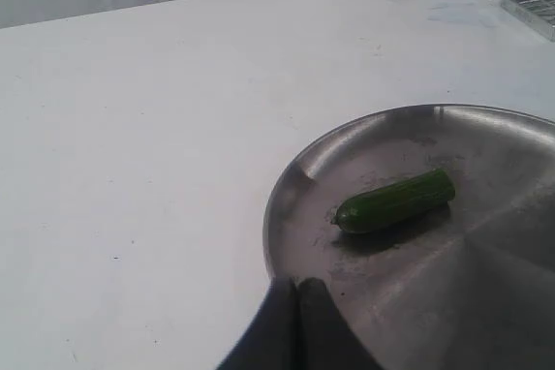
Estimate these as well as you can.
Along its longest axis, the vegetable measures 9 cm.
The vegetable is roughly 3 cm across.
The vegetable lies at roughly 31 cm from the camera.
